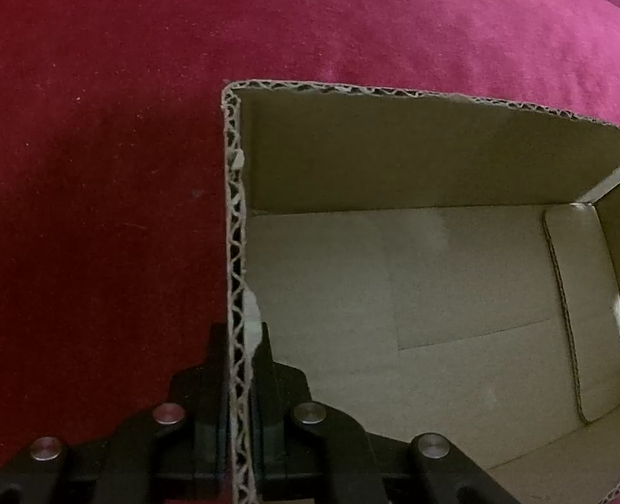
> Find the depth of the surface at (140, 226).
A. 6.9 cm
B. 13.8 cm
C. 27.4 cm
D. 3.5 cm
B
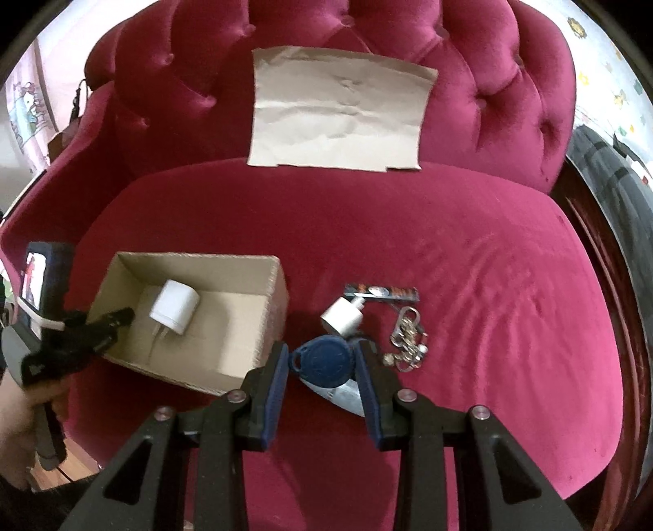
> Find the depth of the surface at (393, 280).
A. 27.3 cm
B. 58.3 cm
A
